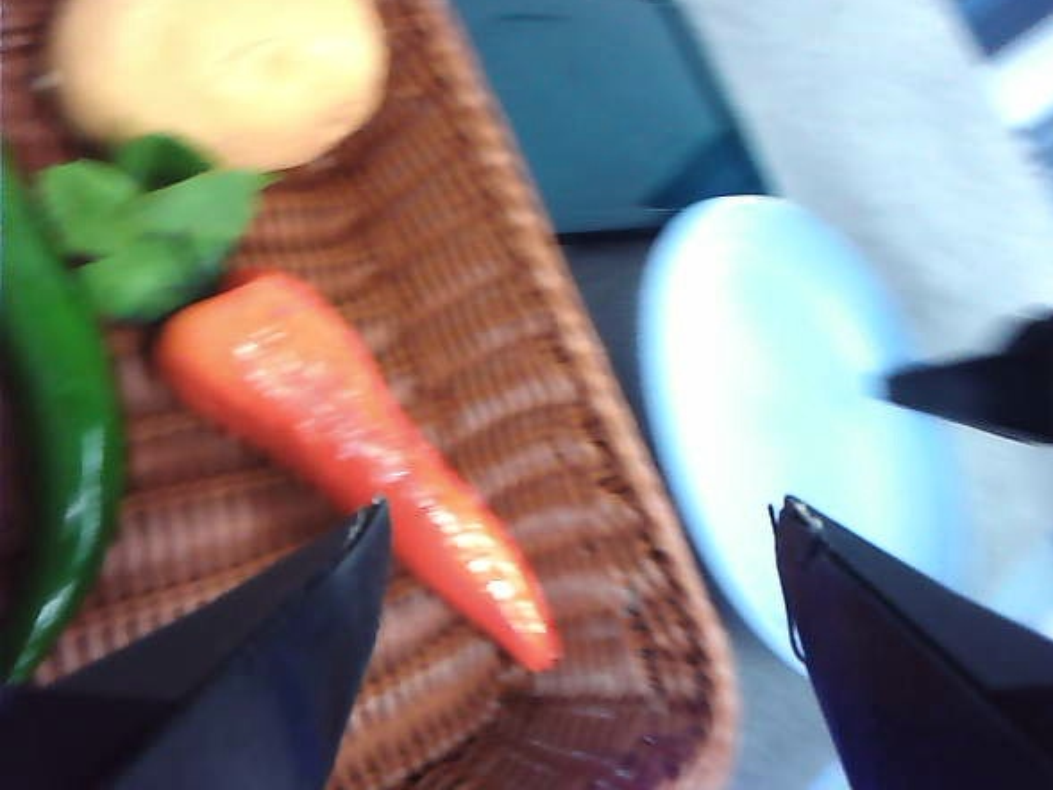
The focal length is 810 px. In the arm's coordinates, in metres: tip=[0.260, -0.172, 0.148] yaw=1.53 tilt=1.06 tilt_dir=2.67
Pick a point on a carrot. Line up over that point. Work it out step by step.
Carrot: at (342, 433)
Where the gripper would land: (287, 696)
Gap right in the picture ≈ -0.009 m, ignoring height (the point only appears right of the landing spot because of the viewpoint)
Gap up in the picture ≈ 0.060 m
Picture right, in the arm's axes = (cos(yaw), sin(yaw)) = (cos(1.53), sin(1.53)) = (0.041, 0.999)
Picture up, in the arm's axes = (-sin(yaw), cos(yaw)) = (-0.999, 0.041)
Move = gap right × picture right + gap up × picture up = -0.009 × (0.041, 0.999) + 0.060 × (-0.999, 0.041) = (-0.060, -0.007) m
Goal = tip + move = (0.260, -0.172) + (-0.060, -0.007) = (0.200, -0.179) m
Distance to move = √((-0.060)² + (-0.007)²) = 0.060 m
Already lined up (within 0.02 m)? 0.060 ≥ 0.02, so no
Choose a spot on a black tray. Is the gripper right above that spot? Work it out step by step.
Black tray: at (590, 93)
Where the gripper would land: (287, 696)
Gap right in the picture ≈ 0.099 m
Gap up in the picture ≈ 0.300 m
Picture right, in the arm's axes = (cos(yaw), sin(yaw)) = (cos(1.53), sin(1.53)) = (0.041, 0.999)
Picture up, in the arm's axes = (-sin(yaw), cos(yaw)) = (-0.999, 0.041)
Move = gap right × picture right + gap up × picture up = 0.099 × (0.041, 0.999) + 0.300 × (-0.999, 0.041) = (-0.296, 0.111) m
Goal = tip + move = (0.260, -0.172) + (-0.296, 0.111) = (-0.036, -0.061) m
Distance to move = √((-0.296)² + 0.111²) = 0.316 m
Lined up (within 0.02 m)? 0.316 ≥ 0.02, so no
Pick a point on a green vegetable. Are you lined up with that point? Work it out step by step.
Green vegetable: at (52, 453)
Where the gripper would land: (287, 696)
Gap right in the picture ≈ -0.071 m
Gap up in the picture ≈ 0.041 m
Picture right, in the arm's axes = (cos(yaw), sin(yaw)) = (cos(1.53), sin(1.53)) = (0.041, 0.999)
Picture up, in the arm's axes = (-sin(yaw), cos(yaw)) = (-0.999, 0.041)
Move = gap right × picture right + gap up × picture up = -0.071 × (0.041, 0.999) + 0.041 × (-0.999, 0.041) = (-0.044, -0.069) m
Goal = tip + move = (0.260, -0.172) + (-0.044, -0.069) = (0.216, -0.241) m
Distance to move = √((-0.044)² + (-0.069)²) = 0.082 m
Lined up (within 0.02 m)? 0.082 ≥ 0.02, so no
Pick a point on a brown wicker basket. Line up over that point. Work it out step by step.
Brown wicker basket: at (601, 470)
Where the gripper would land: (287, 696)
Gap right in the picture ≈ 0.066 m
Gap up in the picture ≈ 0.063 m
Picture right, in the arm's axes = (cos(yaw), sin(yaw)) = (cos(1.53), sin(1.53)) = (0.041, 0.999)
Picture up, in the arm's axes = (-sin(yaw), cos(yaw)) = (-0.999, 0.041)
Move = gap right × picture right + gap up × picture up = 0.066 × (0.041, 0.999) + 0.063 × (-0.999, 0.041) = (-0.060, 0.069) m
Goal = tip + move = (0.260, -0.172) + (-0.060, 0.069) = (0.200, -0.103) m
Distance to move = √((-0.060)² + 0.069²) = 0.091 m
Already lined up (within 0.02 m)? 0.091 ≥ 0.02, so no
